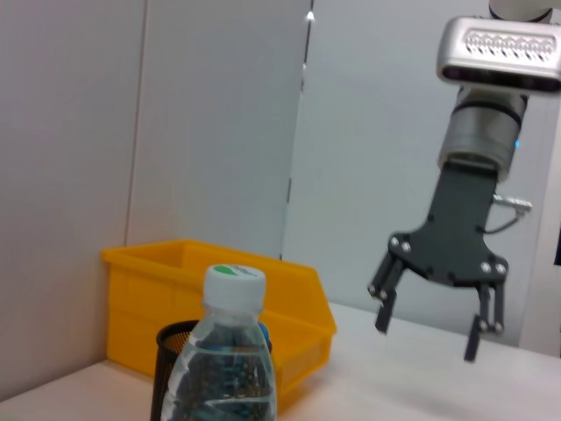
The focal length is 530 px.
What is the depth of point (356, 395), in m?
0.565
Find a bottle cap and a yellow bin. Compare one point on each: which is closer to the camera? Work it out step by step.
Bottle cap: at (234, 288), depth ≈ 26.5 cm
Yellow bin: at (154, 278), depth ≈ 52.2 cm
Depths: 26.5 < 52.2
Answer: bottle cap
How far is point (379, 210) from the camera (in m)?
0.893
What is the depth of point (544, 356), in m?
0.774
